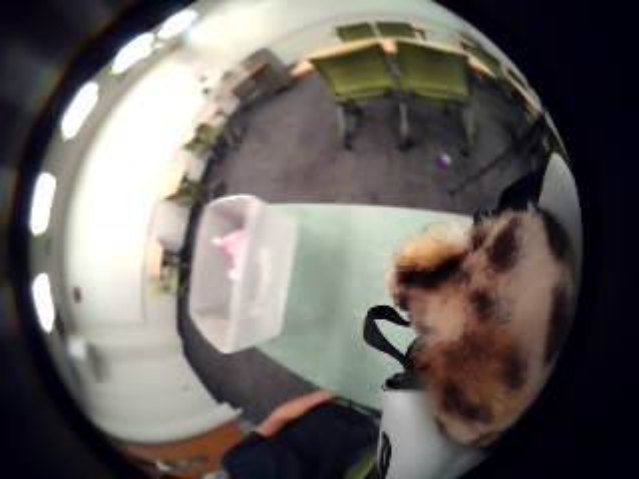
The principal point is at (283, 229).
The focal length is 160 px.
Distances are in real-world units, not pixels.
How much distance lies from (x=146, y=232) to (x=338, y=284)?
2.675 metres

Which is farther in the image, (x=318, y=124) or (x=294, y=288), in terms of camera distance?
(x=318, y=124)

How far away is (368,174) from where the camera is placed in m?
1.055

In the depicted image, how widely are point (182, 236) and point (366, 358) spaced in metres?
2.787

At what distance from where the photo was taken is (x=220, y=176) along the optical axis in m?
2.274

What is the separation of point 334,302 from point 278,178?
1.423 m

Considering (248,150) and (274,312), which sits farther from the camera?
(248,150)

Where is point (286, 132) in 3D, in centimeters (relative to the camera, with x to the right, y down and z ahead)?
(3.2, -117.9, 169.7)

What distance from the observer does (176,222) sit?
7.274 feet

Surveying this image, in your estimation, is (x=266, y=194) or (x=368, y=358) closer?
(x=368, y=358)

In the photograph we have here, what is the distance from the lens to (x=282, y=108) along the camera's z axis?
1.910 m

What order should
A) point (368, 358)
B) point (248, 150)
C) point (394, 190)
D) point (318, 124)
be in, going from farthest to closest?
point (248, 150) > point (318, 124) > point (394, 190) > point (368, 358)

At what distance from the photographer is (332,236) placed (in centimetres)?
37.0

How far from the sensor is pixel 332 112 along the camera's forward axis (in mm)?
1387

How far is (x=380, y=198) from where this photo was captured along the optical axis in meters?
0.969

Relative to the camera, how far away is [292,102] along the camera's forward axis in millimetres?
1828

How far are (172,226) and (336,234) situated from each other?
2.634 meters

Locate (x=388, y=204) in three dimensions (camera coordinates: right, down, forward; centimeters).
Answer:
(71.4, -16.9, 92.9)

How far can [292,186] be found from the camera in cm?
142.7

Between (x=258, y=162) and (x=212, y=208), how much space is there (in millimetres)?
1597

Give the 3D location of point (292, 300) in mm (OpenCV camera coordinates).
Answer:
(22, 186, 380)

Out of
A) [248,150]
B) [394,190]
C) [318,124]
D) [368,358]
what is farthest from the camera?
[248,150]

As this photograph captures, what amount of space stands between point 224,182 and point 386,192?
80.35 inches
